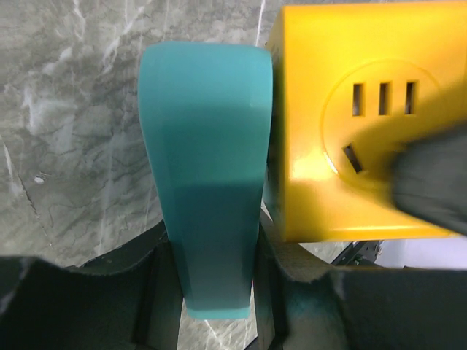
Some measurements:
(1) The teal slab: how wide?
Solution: 29 mm.
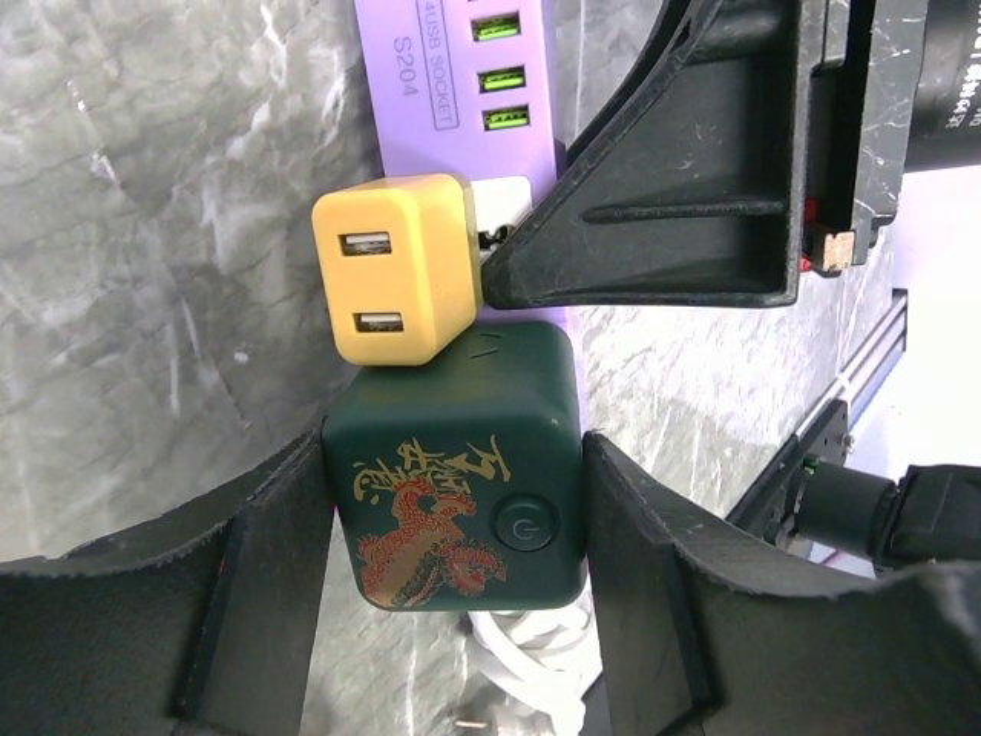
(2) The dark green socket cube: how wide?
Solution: 54 mm.
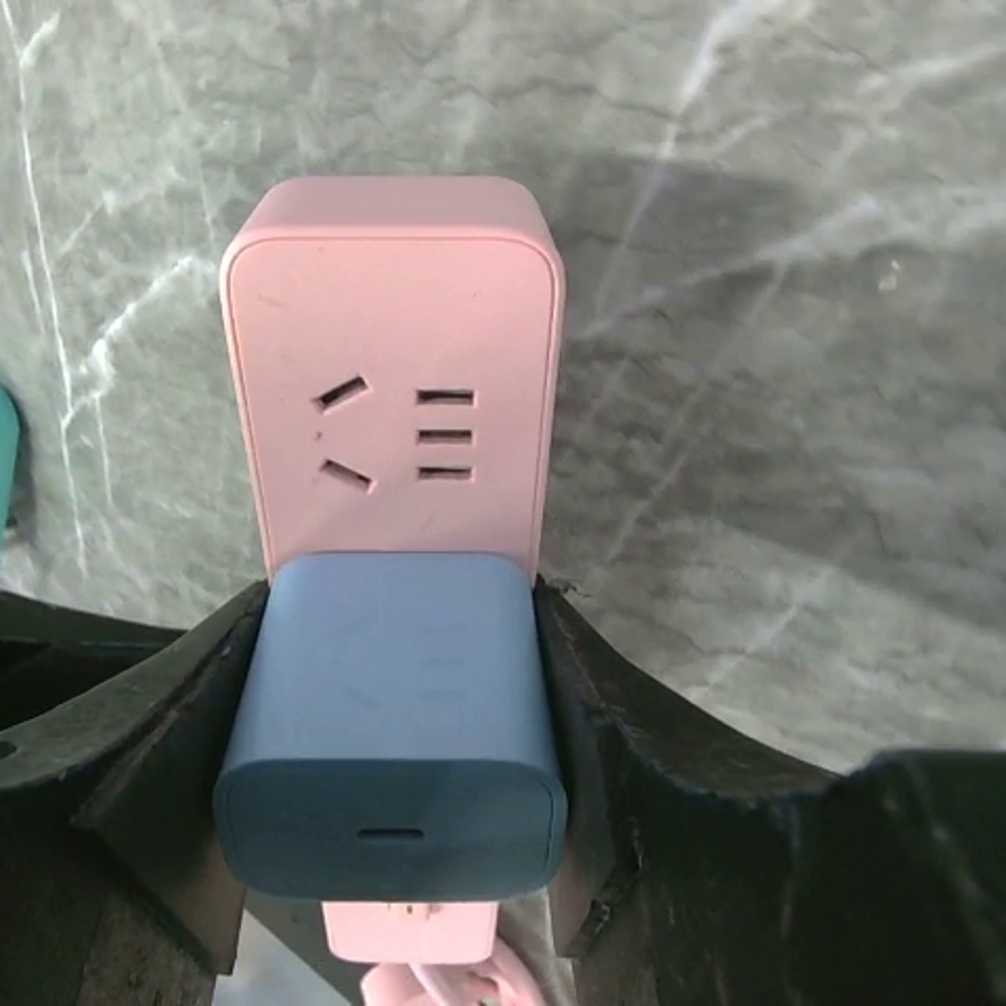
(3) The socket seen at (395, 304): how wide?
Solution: 43 mm.
